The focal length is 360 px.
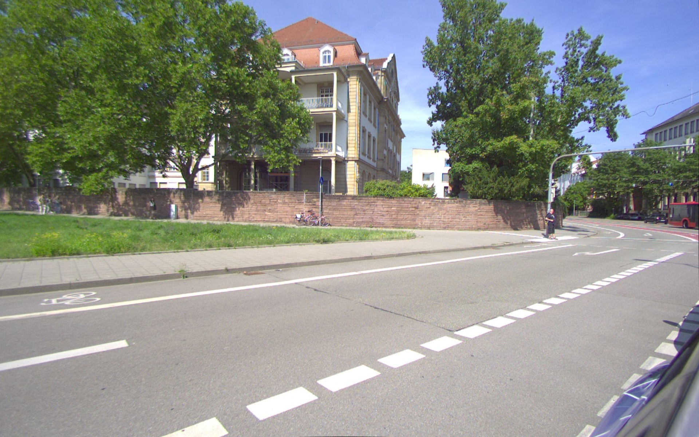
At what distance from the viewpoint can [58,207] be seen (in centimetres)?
3183

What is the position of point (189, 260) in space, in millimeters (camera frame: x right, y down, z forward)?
(-4051, 1168, 9451)

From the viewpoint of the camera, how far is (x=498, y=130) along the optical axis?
28754 millimetres

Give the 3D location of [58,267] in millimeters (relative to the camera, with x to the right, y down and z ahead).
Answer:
(-6330, 1126, 7983)

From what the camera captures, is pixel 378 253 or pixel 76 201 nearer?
pixel 378 253

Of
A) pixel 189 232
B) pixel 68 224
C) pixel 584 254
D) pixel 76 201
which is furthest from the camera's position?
pixel 76 201

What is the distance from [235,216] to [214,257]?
17496 millimetres

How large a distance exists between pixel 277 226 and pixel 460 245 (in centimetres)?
1150

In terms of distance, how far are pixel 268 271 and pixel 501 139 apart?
26.1 meters

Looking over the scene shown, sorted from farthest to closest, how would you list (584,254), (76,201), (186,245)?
(76,201) > (584,254) > (186,245)

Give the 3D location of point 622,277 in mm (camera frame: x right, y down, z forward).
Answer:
(6742, 1477, 8772)

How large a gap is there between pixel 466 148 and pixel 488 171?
283cm

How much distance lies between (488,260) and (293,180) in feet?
89.5

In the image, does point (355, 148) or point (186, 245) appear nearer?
point (186, 245)

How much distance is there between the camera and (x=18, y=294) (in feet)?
20.5

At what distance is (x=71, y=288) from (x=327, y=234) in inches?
423

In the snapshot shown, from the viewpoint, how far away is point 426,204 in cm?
2604

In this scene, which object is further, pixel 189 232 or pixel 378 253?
pixel 189 232

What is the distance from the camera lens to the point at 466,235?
822 inches

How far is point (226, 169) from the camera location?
1639 inches

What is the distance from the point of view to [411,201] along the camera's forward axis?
2574 centimetres

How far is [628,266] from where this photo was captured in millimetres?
10639

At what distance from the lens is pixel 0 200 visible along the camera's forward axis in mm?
38624
